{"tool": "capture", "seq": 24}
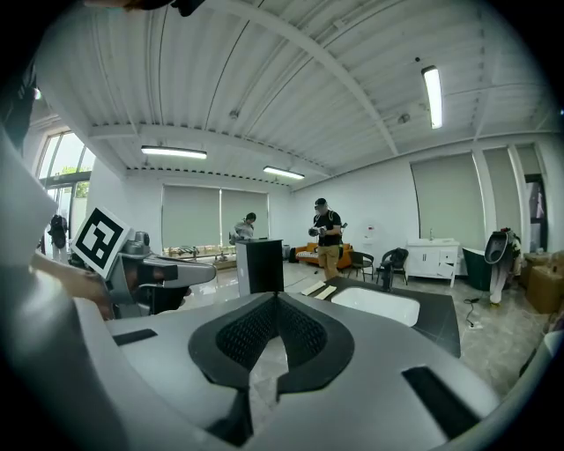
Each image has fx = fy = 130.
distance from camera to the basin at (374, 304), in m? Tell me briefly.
Roughly 0.61 metres.
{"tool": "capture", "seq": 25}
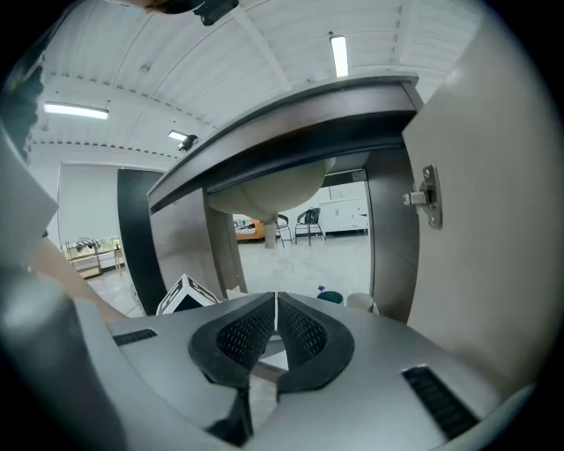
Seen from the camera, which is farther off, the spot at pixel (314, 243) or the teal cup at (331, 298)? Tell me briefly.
The farther one is the spot at pixel (314, 243).
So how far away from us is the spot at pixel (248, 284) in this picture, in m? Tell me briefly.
It's 1.26 metres away.
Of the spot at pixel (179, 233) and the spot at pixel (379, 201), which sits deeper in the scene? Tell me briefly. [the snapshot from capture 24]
the spot at pixel (179, 233)
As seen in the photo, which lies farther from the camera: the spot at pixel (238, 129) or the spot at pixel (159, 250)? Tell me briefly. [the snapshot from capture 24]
Probably the spot at pixel (159, 250).
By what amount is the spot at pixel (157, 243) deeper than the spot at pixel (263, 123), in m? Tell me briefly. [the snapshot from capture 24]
The spot at pixel (157, 243) sits 1.01 metres further back.
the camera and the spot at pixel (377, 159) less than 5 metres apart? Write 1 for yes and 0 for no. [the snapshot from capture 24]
1
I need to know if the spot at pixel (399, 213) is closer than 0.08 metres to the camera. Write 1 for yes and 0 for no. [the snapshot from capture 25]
0
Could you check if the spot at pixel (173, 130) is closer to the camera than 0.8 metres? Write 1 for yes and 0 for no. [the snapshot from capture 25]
0
